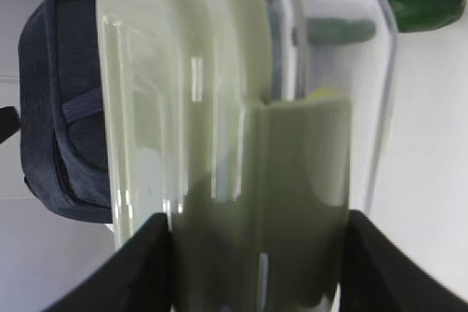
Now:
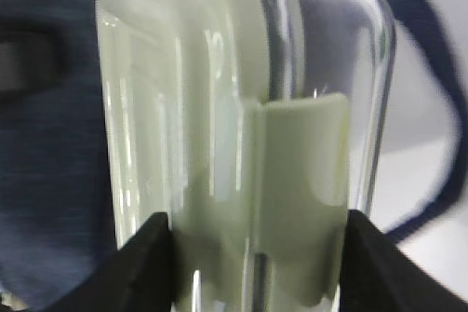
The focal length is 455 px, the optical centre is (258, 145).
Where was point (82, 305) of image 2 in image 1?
on the gripper
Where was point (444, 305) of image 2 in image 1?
on the gripper
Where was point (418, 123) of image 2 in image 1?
hidden
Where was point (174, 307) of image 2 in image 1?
moved
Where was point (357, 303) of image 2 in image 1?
on the gripper
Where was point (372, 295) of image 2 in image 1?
on the gripper
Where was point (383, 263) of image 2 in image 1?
on the gripper
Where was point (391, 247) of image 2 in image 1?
on the gripper
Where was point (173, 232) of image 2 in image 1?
on the gripper
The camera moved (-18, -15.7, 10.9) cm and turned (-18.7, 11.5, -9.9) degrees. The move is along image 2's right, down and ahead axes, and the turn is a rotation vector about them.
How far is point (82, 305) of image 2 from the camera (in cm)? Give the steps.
Same point in image 1: it moves with the camera, so can't triangulate
Estimated depth ~ 7.7 cm
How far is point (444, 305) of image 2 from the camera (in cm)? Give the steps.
Same point in image 1: it moves with the camera, so can't triangulate
Estimated depth ~ 7.7 cm
